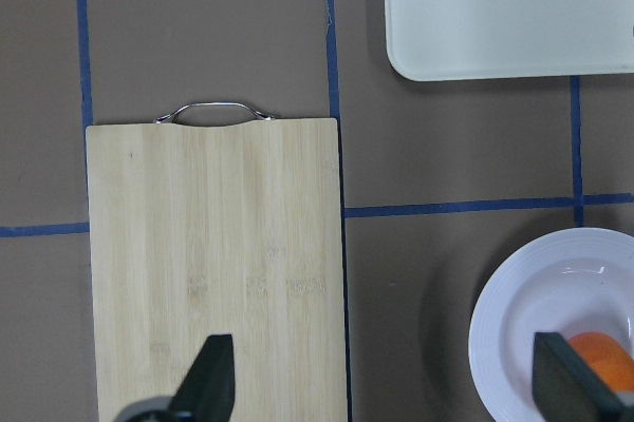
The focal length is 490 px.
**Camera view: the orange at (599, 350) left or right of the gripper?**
right

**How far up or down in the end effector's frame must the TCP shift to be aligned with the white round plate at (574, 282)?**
down by 8.9 cm

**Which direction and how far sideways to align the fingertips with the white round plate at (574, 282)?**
right by 21.5 cm

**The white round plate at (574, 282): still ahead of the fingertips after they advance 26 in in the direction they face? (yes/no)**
no

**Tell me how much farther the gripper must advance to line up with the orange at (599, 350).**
27.1 cm

